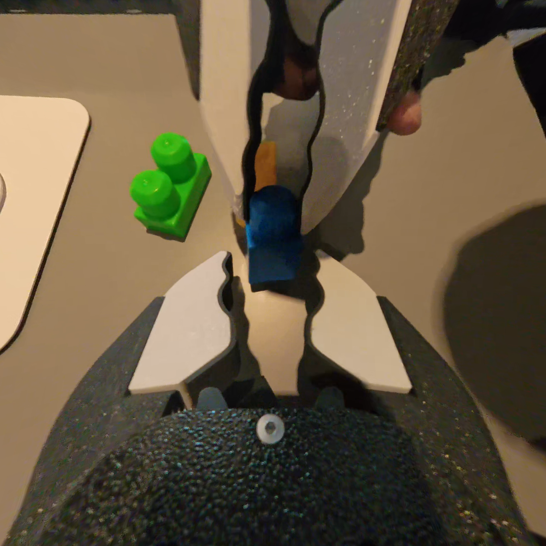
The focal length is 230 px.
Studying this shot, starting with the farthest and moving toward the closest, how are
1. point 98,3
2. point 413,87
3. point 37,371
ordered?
1. point 98,3
2. point 37,371
3. point 413,87

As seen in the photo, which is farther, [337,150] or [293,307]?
[293,307]

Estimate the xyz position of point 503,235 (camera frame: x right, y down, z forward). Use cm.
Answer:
(18.0, -2.9, 18.0)

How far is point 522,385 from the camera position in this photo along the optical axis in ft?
0.49

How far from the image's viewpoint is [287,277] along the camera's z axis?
0.15 metres

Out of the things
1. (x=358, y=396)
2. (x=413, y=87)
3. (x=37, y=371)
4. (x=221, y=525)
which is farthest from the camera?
(x=37, y=371)

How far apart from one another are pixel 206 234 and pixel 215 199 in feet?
0.10

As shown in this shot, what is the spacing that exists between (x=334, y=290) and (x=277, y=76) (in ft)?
0.41

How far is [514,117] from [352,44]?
0.25 m

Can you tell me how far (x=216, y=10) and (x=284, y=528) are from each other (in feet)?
0.47

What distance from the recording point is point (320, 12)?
102 mm

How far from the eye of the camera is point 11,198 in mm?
180

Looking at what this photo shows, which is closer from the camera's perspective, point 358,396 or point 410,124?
point 358,396

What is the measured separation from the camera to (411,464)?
0.144 feet

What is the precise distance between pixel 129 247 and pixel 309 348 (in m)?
0.16

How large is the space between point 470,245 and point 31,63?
1.418ft

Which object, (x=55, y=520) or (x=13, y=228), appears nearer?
(x=55, y=520)

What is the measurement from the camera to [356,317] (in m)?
0.08

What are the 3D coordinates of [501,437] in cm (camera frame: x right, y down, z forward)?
(13.9, 10.1, 14.0)

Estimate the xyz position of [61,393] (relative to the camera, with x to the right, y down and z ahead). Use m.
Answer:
(-0.133, 0.076, 0.144)

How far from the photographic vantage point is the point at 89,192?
0.19m

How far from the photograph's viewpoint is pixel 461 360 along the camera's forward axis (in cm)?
15.3

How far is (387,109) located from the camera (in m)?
0.09
